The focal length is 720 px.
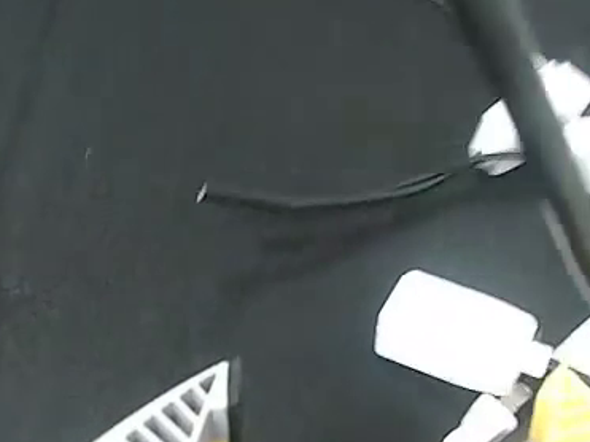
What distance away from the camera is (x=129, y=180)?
0.926ft

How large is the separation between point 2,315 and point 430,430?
0.15 metres

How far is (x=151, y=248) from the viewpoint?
268 millimetres

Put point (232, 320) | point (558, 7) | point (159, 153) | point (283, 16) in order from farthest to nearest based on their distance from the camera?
point (558, 7) → point (283, 16) → point (159, 153) → point (232, 320)

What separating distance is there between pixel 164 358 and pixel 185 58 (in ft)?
0.46

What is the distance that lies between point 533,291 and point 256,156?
125 millimetres

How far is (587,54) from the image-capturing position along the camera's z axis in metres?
0.38

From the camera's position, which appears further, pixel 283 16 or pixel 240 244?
pixel 283 16

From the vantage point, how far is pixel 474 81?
0.35 metres

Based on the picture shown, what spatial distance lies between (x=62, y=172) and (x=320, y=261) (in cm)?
10.5

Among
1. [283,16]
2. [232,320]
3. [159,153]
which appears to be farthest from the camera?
[283,16]

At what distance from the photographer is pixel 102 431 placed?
0.23m

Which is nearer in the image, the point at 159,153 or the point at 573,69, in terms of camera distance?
the point at 159,153

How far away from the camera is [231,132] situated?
1.003 ft

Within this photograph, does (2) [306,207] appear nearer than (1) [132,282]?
No

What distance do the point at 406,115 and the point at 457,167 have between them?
3.4 cm

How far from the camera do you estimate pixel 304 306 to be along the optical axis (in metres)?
0.27

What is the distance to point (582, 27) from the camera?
1.284 feet

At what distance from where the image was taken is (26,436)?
0.22m

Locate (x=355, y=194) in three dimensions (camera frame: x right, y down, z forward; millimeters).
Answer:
(25, -11, 302)

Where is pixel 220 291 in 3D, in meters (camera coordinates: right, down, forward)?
(-0.028, 0.026, 0.265)

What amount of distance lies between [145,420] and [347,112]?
0.784 feet

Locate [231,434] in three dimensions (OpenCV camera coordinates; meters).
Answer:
(-0.010, 0.034, 0.112)
